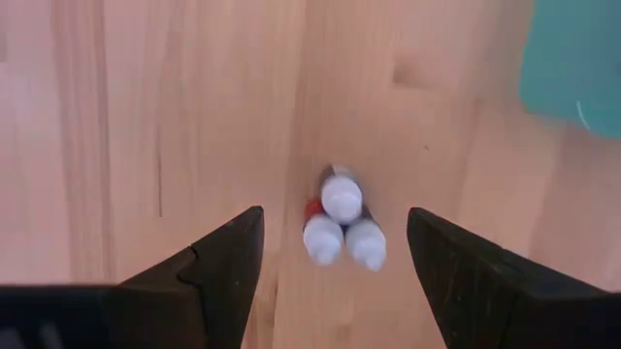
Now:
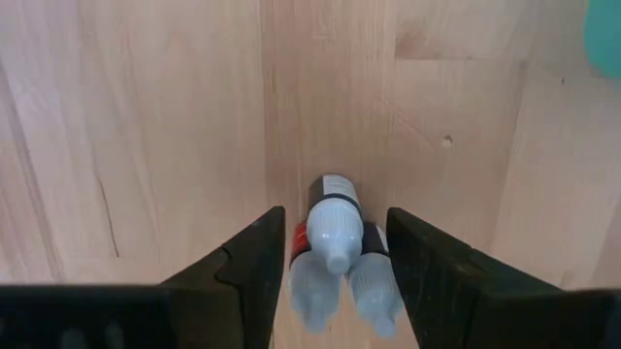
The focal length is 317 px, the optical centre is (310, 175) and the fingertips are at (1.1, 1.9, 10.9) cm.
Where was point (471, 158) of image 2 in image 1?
[440, 163]
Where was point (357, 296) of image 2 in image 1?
[354, 243]
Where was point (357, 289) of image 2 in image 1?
[354, 239]
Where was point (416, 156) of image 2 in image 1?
[402, 158]
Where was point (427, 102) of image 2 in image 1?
[412, 120]
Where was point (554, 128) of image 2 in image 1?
[498, 147]
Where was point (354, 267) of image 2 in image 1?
[354, 224]
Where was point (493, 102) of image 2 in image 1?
[457, 125]
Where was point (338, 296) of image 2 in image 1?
[340, 241]
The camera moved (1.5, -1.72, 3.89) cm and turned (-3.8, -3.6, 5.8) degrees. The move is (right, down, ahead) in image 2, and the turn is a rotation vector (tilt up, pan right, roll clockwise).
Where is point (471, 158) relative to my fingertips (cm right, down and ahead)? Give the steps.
Same point in image 1: (440, 163)
Lens distortion: small
With the camera's turn undone = (440, 163) rotated by (3.8, 3.6, -5.8) degrees = (462, 127)
Shift in y = 127 - 158 = -31 px
Pixels from centre = 127 - 175 = -48 px
Depth = (focal length * move down - pixels from centre * move ahead) / shift = (317 * (-1.72) - (-48) * 3.89) / (-31) = (-545.24 - (-186.72)) / (-31) = -358.52 / (-31) = 11.6 cm
Right of the camera = (x - centre x) * depth / focal length = (471 - 310) * 11.6 / 317 = 5.9 cm
Down from the camera = (y - centre y) * depth / focal length = (158 - 175) * 11.6 / 317 = -0.6 cm
Offset = (right, down, depth) - fingertips = (5.9, -0.6, 11.6) - (1.1, 1.9, 10.9) = (4.8, -2.5, 0.7) cm
Would the fingertips close on that exact spot? no
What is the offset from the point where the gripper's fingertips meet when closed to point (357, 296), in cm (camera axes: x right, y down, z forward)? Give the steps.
Same point in image 1: (354, 243)
Lens distortion: small
With the camera's turn undone = (354, 243) rotated by (3.8, 3.6, -5.8) degrees = (379, 216)
Shift in y = 216 - 296 = -80 px
Pixels from centre = 216 - 175 = 41 px
Depth = (focal length * move down - pixels from centre * move ahead) / shift = (317 * (-1.72) - 41 * 3.89) / (-80) = (-545.24 - 159.49) / (-80) = -704.73 / (-80) = 8.8 cm
Right of the camera = (x - centre x) * depth / focal length = (357 - 310) * 8.8 / 317 = 1.3 cm
Down from the camera = (y - centre y) * depth / focal length = (296 - 175) * 8.8 / 317 = 3.4 cm
Offset = (right, down, depth) - fingertips = (1.3, 3.4, 8.8) - (1.1, 1.9, 10.9) = (0.2, 1.5, -2.1) cm
Would the fingertips close on that exact spot? maybe
